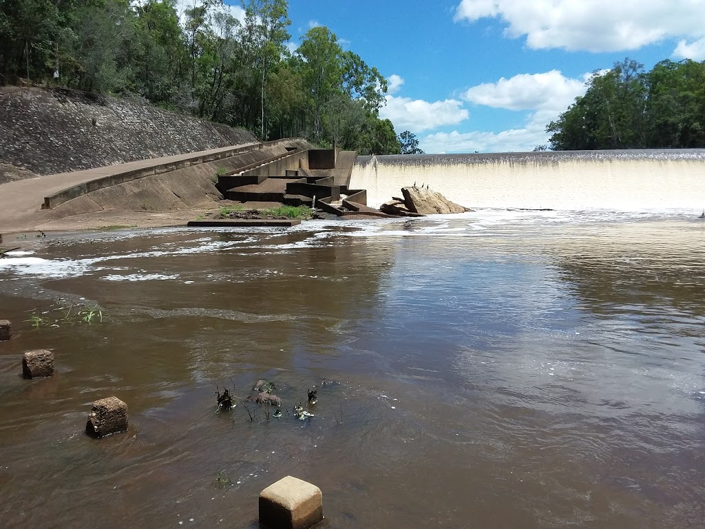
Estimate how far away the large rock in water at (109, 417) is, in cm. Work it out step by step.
Edge pixels: (87, 417), (128, 417)
Physical size ≈ 22.8 cm
Size in pixels = 128 − 87 = 41 px
Focal length ≈ 530 px
Distance = focal length × physical size ÷ size in pixels = 530 × 22.8 ÷ 41 = 294.7 cm
